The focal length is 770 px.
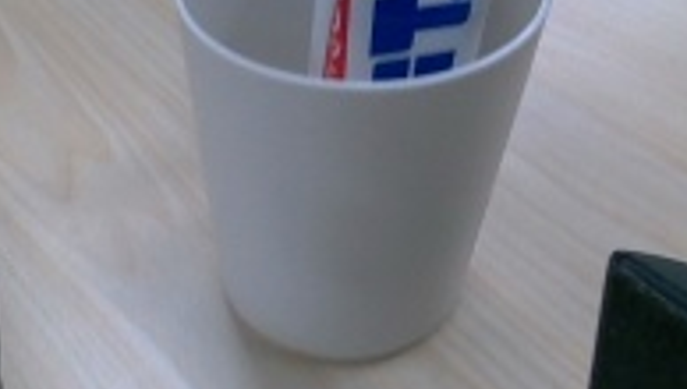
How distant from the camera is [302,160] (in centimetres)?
15.1

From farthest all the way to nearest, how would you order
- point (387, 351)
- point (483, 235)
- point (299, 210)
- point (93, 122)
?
point (93, 122), point (483, 235), point (387, 351), point (299, 210)

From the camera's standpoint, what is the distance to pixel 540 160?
0.883 feet

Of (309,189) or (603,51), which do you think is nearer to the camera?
(309,189)

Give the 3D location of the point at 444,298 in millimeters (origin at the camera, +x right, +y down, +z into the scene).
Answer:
(25, 27, 204)

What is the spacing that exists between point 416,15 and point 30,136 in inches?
7.06

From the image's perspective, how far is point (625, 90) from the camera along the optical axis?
29.8cm

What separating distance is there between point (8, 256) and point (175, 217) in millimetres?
54

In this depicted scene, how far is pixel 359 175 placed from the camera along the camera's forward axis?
0.152 m

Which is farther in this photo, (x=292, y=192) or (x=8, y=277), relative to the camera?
(x=8, y=277)

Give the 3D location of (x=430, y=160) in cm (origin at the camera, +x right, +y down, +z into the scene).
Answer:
(1.6, -0.6, 15.3)

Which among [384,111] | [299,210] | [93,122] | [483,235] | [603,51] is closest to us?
[384,111]

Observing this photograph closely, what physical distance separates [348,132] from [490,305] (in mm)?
100

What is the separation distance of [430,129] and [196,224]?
0.380 ft

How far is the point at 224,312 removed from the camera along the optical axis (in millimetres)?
218

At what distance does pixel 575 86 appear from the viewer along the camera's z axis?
0.981 feet

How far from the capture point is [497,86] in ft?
0.491

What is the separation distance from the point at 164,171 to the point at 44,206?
42 millimetres

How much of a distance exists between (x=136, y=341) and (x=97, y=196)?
0.062 m

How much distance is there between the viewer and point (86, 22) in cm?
32.2

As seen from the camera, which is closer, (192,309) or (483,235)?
(192,309)

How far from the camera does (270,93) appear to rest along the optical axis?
141mm

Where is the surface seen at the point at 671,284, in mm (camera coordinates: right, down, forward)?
(35, 10, 89)
